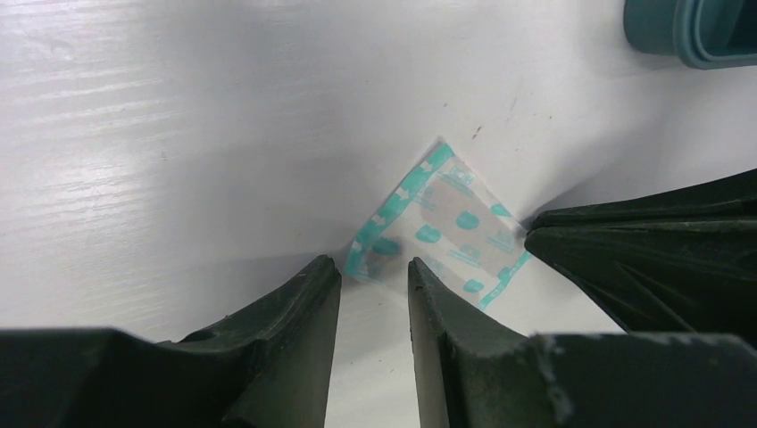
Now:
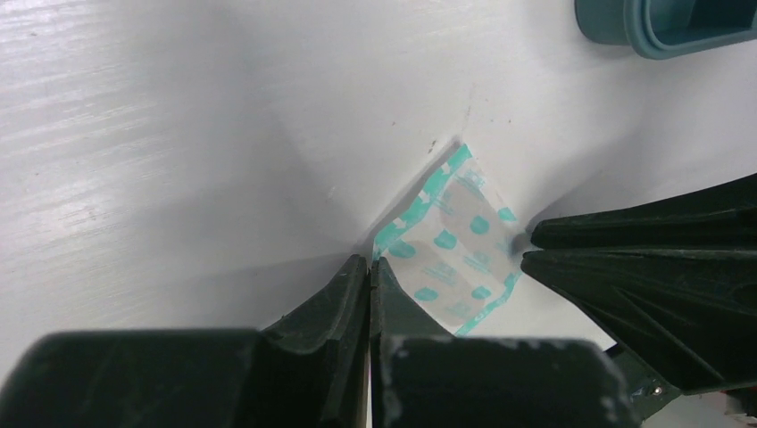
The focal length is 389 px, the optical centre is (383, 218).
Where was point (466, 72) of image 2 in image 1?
[515, 66]
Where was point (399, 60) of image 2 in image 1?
[455, 46]
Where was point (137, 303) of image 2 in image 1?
[183, 253]
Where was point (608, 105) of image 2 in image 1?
[643, 115]
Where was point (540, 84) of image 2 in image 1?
[582, 86]
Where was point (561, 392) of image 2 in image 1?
on the gripper
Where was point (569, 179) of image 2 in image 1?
[599, 184]
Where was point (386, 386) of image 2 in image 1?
on the gripper
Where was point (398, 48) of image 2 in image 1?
[456, 35]
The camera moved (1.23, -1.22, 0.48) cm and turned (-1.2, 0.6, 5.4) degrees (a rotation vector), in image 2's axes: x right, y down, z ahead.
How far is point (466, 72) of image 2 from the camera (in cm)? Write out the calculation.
Same point in image 1: (515, 66)
Lens distortion: small
Corrected for the turn = (515, 66) rotated by (1.2, -0.6, -5.4) degrees = (496, 45)
Shift in x = 496 - 466 = 30 px
Pixels from centre = 496 - 383 = 113 px
Depth = (focal length * move right - pixels from centre * move ahead) / shift = (389 * 1.23 - 113 * 0.48) / 30 = (478.47 - 54.24) / 30 = 424.23 / 30 = 14.1 cm
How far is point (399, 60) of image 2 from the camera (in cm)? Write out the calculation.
Same point in image 1: (455, 46)
Lens distortion: small
Corrected for the turn = (455, 46) rotated by (1.2, -0.6, -5.4) degrees = (434, 31)
Shift in x = 434 - 399 = 35 px
Pixels from centre = 434 - 383 = 51 px
Depth = (focal length * move right - pixels from centre * move ahead) / shift = (389 * 1.23 - 51 * 0.48) / 35 = (478.47 - 24.48) / 35 = 453.99 / 35 = 13.0 cm
